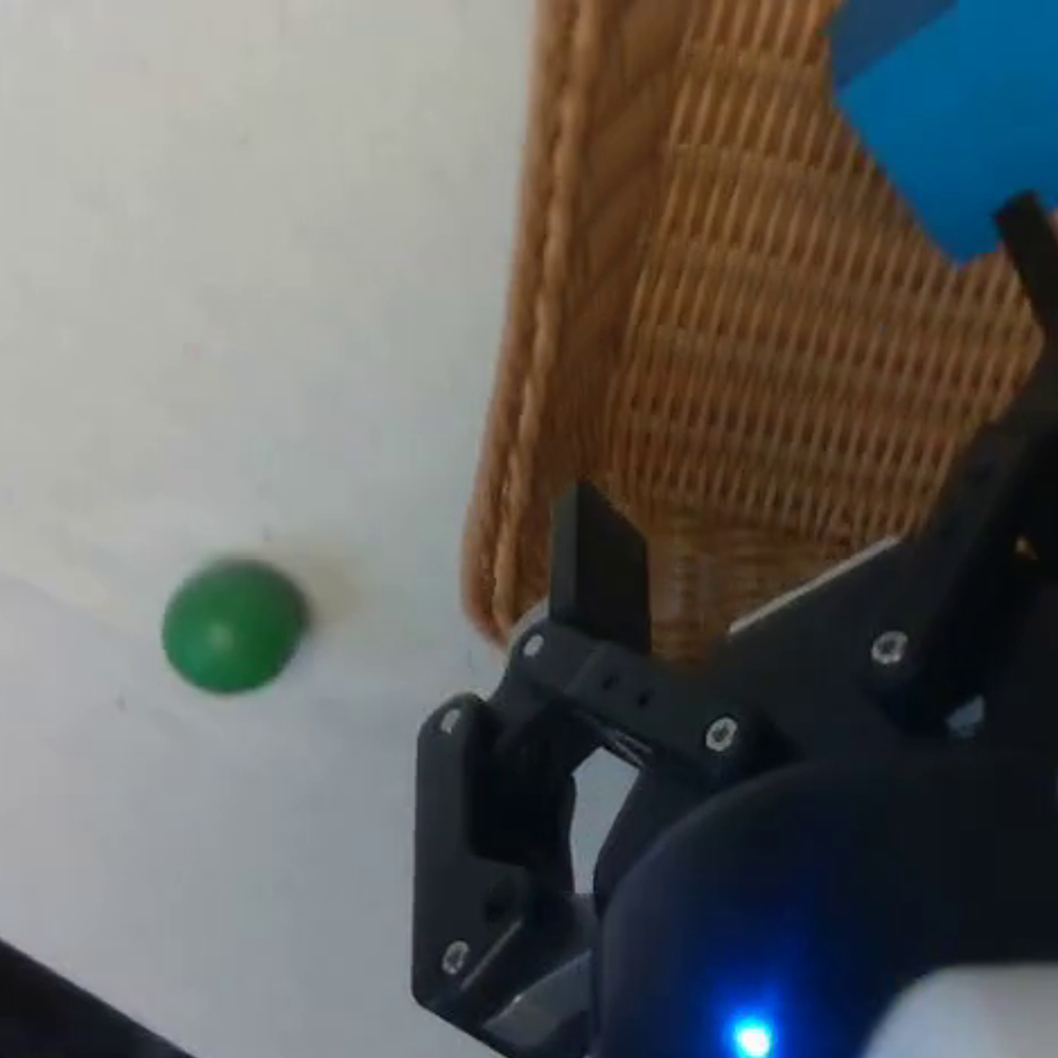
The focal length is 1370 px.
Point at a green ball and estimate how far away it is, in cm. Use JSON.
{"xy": [235, 621], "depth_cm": 44.3}
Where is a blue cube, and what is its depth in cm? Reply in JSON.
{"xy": [982, 102], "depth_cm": 27.8}
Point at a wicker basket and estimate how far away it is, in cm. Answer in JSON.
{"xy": [741, 348], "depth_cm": 38.2}
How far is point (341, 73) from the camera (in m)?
0.358
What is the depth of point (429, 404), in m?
0.421
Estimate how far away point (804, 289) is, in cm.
36.9
